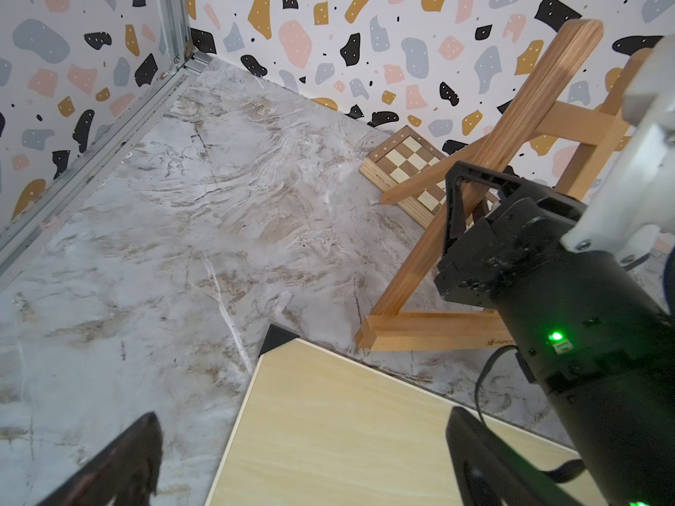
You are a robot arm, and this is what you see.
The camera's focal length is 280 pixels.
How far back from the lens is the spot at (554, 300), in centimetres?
I'd estimate 14 centimetres.

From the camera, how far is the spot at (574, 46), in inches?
Estimated at 7 inches.

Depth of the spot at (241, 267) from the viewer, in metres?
The camera is 0.31 metres from the spot at (241, 267).

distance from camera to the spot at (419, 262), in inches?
I'd estimate 10 inches.

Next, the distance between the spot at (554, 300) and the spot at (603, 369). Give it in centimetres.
3 centimetres

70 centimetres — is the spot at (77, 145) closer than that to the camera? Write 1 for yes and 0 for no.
1

